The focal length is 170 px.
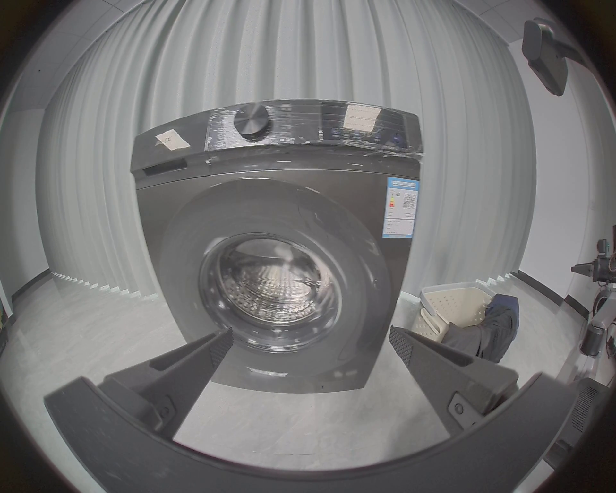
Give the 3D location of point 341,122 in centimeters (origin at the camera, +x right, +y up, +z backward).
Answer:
(5.3, 19.7, -22.4)

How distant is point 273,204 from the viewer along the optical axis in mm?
275

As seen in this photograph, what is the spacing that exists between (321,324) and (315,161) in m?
0.351

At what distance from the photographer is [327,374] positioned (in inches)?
17.27

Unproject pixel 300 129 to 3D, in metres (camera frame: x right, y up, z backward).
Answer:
(-0.011, 0.181, -0.226)

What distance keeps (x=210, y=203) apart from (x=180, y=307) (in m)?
0.271

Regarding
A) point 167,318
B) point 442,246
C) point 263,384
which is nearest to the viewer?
point 263,384

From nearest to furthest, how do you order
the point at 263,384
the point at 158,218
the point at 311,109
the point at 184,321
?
the point at 311,109, the point at 158,218, the point at 184,321, the point at 263,384

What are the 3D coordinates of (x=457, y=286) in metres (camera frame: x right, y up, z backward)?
(0.643, -0.173, -0.557)

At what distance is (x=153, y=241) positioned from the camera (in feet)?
0.963

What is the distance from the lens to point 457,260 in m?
0.973

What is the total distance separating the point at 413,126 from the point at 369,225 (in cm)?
20.0

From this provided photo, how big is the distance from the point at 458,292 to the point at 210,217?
3.023 ft

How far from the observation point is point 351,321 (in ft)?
1.148

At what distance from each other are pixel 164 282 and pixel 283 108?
0.447 meters

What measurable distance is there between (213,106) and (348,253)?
0.919 m

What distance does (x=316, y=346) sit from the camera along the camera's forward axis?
37.9cm

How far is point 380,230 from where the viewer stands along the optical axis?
28.8 centimetres

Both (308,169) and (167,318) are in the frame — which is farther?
(167,318)

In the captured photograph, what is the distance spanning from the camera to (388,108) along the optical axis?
0.220 m

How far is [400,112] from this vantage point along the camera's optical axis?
22.0cm

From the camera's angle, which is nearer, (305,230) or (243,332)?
(305,230)

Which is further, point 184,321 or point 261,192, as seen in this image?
point 184,321
